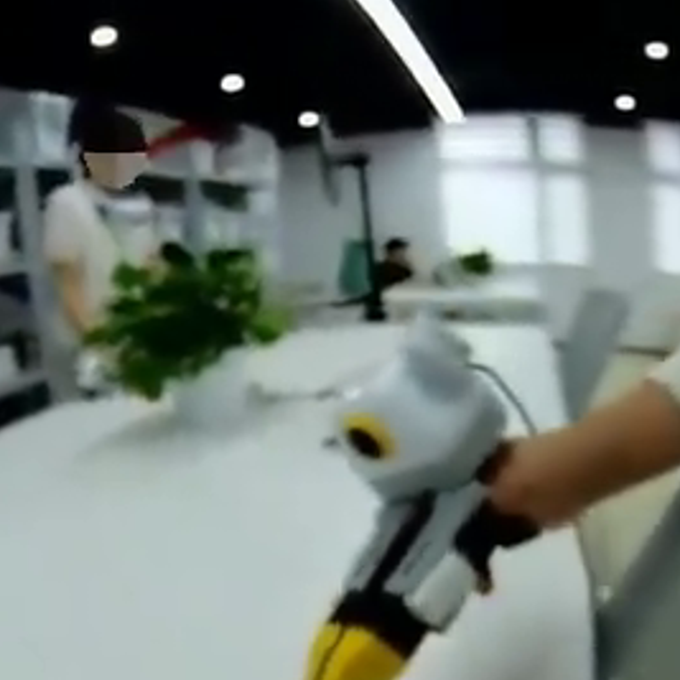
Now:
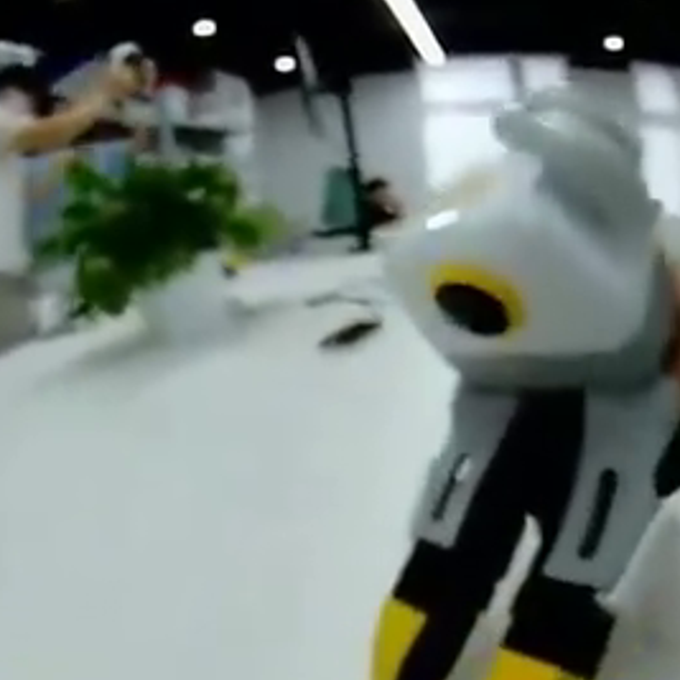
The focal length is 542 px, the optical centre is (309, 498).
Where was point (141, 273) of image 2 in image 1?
[176, 366]
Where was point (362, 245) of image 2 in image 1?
[375, 315]
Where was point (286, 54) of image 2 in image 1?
[310, 110]
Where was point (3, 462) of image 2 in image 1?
[69, 530]
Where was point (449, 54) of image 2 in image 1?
[467, 112]
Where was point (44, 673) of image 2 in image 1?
out of view
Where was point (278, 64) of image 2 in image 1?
[302, 119]
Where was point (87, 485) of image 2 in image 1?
[142, 558]
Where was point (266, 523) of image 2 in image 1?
[270, 597]
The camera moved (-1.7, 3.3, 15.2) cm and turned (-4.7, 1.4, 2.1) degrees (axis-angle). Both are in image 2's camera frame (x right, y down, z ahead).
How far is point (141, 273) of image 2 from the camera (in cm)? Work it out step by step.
In image 1: (176, 366)
Lens distortion: too large to triangulate
Estimated depth ≈ 67.9 cm
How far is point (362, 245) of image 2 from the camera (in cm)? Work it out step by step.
In image 1: (375, 315)
Lens distortion: too large to triangulate
Estimated depth ≈ 191.7 cm
